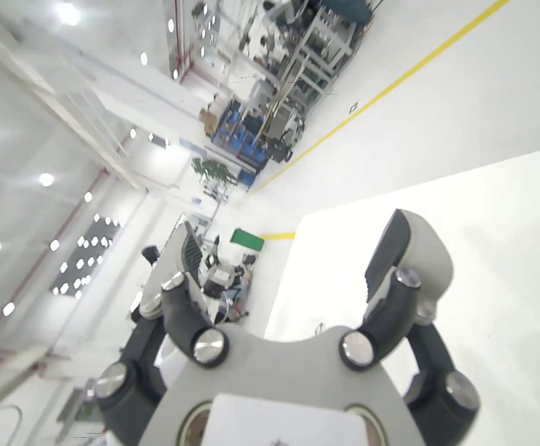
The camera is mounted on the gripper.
Kindly provide the distance between the surface at (332, 187) and the surface at (108, 75). Give it in feet. Use a full sentence. -> Measured point to point, the surface at (332, 187) and the surface at (108, 75) are 18.7 ft apart.
Say the depth of the surface at (108, 75). Give it in feet. Use a full sentence. -> Seen from the camera, the surface at (108, 75) lies at a depth of 14.5 ft.
So how far away from us is the surface at (165, 31) in this picture in feet? Use a full sentence. -> Seen from the camera, the surface at (165, 31) lies at a depth of 16.0 ft.
Quick one: the surface at (257, 148) or the surface at (125, 297), which is farther out from the camera? Use a full sentence. -> Of the pair the surface at (125, 297) and the surface at (257, 148), the one farther out is the surface at (125, 297).
